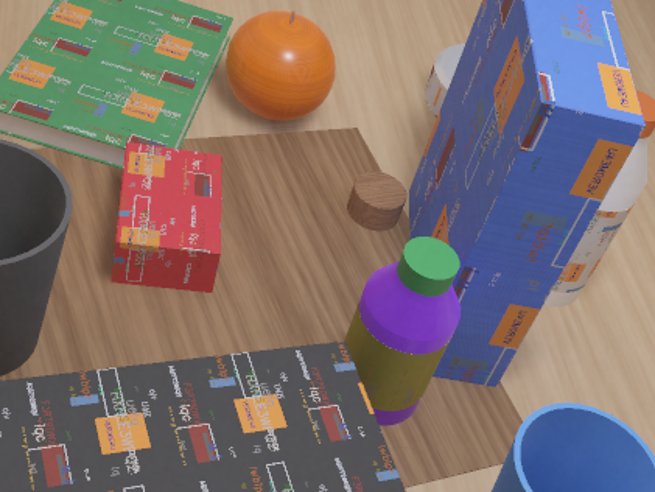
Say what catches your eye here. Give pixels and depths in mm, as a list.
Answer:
- bottle [405,327]: 530 mm
- book [108,70]: 722 mm

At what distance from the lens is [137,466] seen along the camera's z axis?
0.469m

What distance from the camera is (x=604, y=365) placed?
2.169 ft

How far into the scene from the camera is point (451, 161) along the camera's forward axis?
2.047 feet

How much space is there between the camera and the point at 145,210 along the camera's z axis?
2.010 ft

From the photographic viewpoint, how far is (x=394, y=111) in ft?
2.621

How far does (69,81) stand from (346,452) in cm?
34.3

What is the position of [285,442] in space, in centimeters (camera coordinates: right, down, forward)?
(-2.0, 9.4, 49.5)

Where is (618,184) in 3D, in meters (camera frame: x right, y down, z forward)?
(0.175, -0.037, 0.613)

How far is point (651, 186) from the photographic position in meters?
0.810

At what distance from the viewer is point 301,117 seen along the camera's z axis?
2.435ft

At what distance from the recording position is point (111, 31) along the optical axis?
75.3cm
